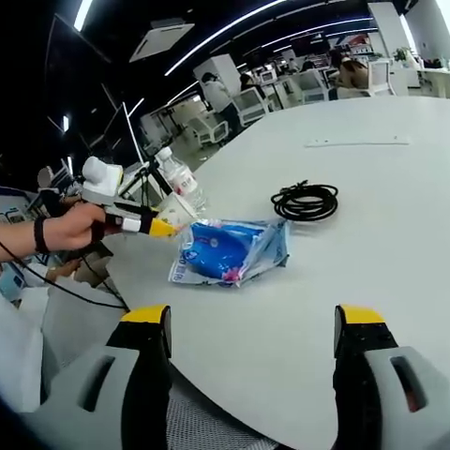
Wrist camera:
Operator: How wide does the bottle near (176, 172) measure? Tell me briefly.
Robot: About 5.5 centimetres, judging by the image.
Operator: From this vantage point, how far off is the bottle near (176, 172)? Answer in a sentence.
Robot: It's 40.7 centimetres away.
